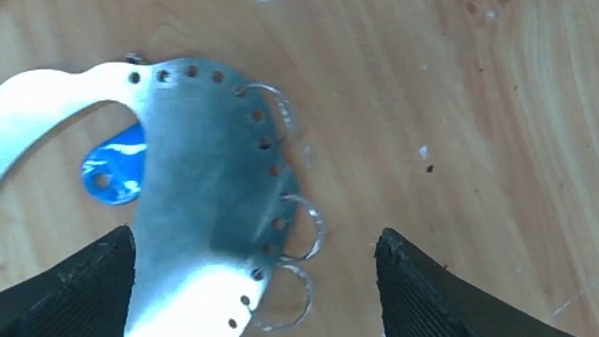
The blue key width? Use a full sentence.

The real width of the blue key is roughly 24 mm.

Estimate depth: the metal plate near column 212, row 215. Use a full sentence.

Seen from the camera, the metal plate near column 212, row 215 lies at a depth of 204 mm.

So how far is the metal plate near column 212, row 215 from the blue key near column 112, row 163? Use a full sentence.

Going straight from the metal plate near column 212, row 215 to the blue key near column 112, row 163 covers 40 mm.

